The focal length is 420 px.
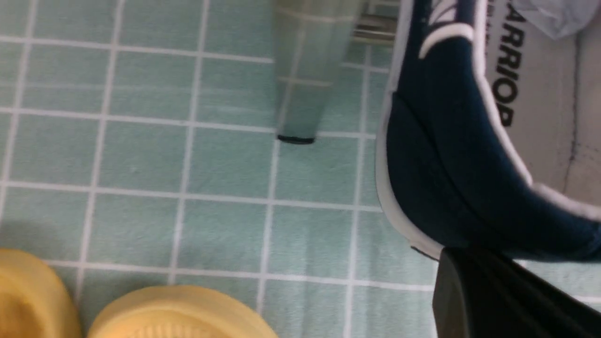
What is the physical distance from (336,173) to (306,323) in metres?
0.082

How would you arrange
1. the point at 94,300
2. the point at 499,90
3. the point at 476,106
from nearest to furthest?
the point at 476,106, the point at 499,90, the point at 94,300

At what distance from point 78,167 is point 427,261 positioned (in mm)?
196

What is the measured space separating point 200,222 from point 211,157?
1.42 inches

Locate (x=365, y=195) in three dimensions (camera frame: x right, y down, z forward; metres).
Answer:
(0.035, 0.012, 0.235)

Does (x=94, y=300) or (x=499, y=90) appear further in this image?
(x=94, y=300)

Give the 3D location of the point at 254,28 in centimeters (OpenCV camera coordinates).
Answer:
(-2.7, -8.4, 24.4)

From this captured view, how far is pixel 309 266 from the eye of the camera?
229 millimetres

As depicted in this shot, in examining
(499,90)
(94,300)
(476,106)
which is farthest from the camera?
(94,300)

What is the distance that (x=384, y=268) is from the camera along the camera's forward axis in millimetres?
230

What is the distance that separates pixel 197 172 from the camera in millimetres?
233

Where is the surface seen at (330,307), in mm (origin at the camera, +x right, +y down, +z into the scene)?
(15, 71, 227)

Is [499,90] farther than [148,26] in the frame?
No

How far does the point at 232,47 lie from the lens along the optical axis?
24.2cm

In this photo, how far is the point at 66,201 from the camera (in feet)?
0.750

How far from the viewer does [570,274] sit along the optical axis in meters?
0.234

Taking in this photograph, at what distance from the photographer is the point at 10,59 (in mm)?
237

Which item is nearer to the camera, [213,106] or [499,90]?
[499,90]

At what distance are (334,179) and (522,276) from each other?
0.144 m

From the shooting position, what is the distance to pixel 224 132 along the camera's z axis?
23.6 cm

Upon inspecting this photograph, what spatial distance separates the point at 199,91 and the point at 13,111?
0.102 meters

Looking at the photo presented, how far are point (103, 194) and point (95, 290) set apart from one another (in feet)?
0.165

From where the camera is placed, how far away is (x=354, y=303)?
0.747 feet
